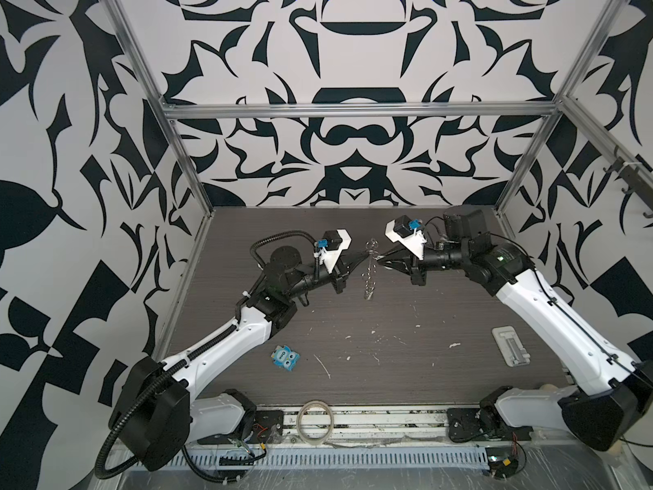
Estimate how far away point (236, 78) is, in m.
0.88
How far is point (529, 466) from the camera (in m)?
0.71
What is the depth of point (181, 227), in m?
1.09
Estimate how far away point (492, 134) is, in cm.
103.3
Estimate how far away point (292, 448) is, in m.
0.73
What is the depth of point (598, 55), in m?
0.81
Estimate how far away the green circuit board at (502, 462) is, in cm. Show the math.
Physical size: about 6.8 cm
Opposite edges: (487, 462), (517, 462)
Apparent size = 517 - 487 = 30 px
Focal length: about 310 px
Distance = focal length * physical size / apparent size = 310 * 6.8 / 30 = 70.3 cm
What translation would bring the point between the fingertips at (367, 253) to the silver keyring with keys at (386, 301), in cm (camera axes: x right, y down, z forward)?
8.1, 16.3, 27.6
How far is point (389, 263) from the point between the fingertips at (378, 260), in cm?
2.5
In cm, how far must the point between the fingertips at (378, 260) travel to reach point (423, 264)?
10.7
